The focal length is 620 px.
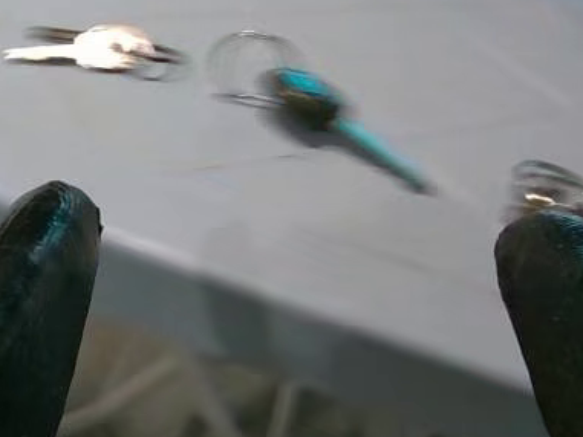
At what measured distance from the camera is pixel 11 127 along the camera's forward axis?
225 millimetres

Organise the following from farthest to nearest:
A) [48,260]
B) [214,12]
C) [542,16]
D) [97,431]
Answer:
[97,431], [542,16], [214,12], [48,260]

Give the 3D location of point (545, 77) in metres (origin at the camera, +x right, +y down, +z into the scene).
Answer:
(0.148, -0.083, 0.374)

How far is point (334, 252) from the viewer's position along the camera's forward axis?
22.1 cm

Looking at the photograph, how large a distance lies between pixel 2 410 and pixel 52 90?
0.207 m

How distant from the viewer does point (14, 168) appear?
0.693ft

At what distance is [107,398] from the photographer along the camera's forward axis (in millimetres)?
905

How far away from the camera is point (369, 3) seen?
0.388 meters

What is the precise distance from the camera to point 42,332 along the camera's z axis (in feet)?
0.239

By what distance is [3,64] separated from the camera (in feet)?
0.823

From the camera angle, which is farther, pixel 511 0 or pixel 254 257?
pixel 511 0

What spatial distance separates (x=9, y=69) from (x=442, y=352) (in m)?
0.201

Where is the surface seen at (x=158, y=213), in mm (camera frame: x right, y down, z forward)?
(-46, -2, 213)

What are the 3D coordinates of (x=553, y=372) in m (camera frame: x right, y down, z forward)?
(0.035, 0.021, 0.087)

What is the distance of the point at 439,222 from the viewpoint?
0.815 ft

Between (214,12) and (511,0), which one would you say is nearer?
(214,12)

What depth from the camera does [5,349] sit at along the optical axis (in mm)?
64

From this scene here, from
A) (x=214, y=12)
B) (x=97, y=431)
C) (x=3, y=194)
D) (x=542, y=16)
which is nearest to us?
(x=3, y=194)

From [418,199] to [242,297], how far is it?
0.292 ft

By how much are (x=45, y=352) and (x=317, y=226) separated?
15.9 cm

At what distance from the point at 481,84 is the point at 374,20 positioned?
2.94 inches

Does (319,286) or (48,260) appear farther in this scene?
(319,286)
